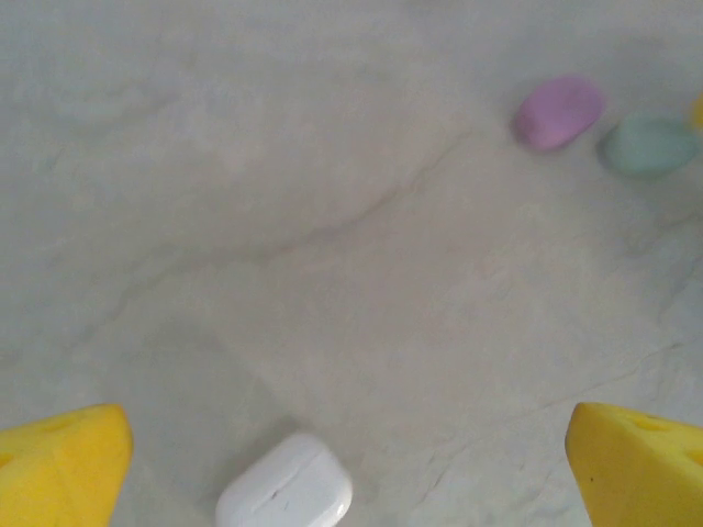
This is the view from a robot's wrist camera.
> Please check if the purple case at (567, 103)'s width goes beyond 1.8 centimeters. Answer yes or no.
Yes
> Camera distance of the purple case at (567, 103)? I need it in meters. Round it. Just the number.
0.28
